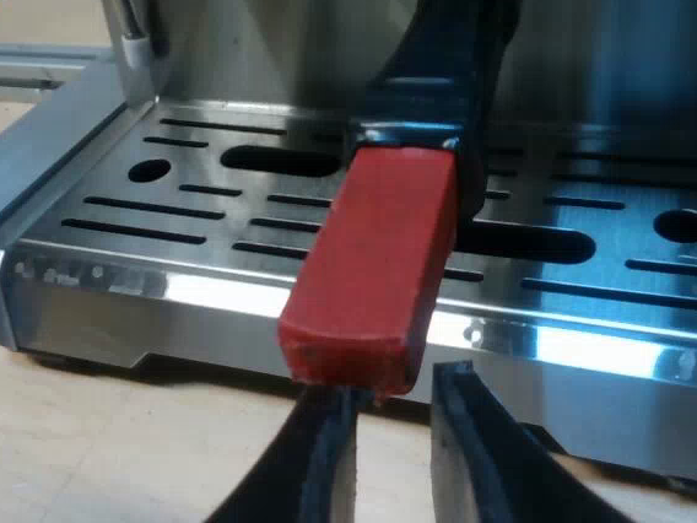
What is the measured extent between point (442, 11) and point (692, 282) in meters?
0.13

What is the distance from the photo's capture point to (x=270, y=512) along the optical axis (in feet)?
0.25

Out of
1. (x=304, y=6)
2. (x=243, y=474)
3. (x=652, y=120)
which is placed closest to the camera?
(x=243, y=474)

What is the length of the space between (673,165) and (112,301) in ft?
0.72

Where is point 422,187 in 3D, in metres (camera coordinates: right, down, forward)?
(0.013, -0.013, 0.135)

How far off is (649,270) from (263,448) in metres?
0.15

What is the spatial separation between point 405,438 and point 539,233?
0.09 m

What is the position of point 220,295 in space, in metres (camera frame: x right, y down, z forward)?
(-0.046, 0.012, 0.273)

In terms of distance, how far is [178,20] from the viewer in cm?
35.4

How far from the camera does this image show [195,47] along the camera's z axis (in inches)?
14.17

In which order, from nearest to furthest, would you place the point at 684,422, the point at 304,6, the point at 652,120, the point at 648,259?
the point at 684,422 < the point at 648,259 < the point at 652,120 < the point at 304,6

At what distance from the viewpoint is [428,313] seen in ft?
0.41

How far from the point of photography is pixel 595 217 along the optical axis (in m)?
0.27

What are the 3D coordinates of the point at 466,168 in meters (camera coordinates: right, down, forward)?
(0.023, -0.018, 0.143)

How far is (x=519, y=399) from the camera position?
0.24 m

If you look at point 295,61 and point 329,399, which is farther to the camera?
point 295,61

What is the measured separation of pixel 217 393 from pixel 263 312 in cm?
6.1

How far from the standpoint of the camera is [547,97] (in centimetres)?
31.1

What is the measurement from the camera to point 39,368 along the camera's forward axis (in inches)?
13.17

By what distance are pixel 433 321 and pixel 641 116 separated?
0.13 metres

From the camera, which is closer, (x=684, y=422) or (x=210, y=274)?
(x=684, y=422)

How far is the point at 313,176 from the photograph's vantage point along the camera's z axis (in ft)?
1.09

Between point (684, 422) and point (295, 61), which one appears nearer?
point (684, 422)
